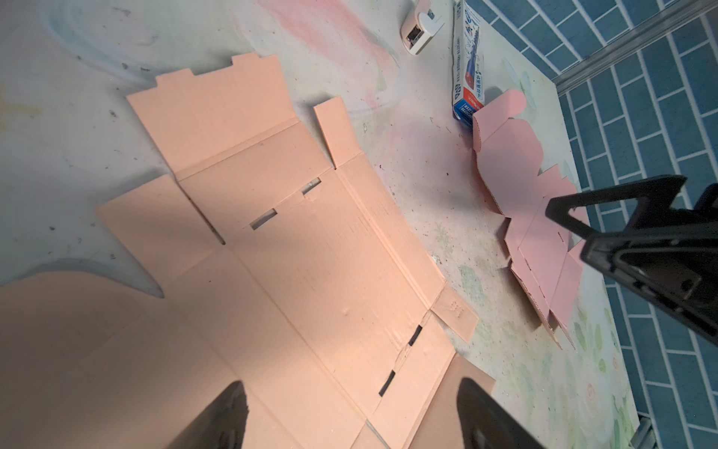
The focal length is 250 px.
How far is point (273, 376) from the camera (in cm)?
15.4
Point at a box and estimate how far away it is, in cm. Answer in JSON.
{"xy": [469, 22], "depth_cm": 37.3}
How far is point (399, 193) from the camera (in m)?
0.246
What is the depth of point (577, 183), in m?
0.572
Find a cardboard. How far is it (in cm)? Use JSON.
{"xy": [547, 268], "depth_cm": 39.0}
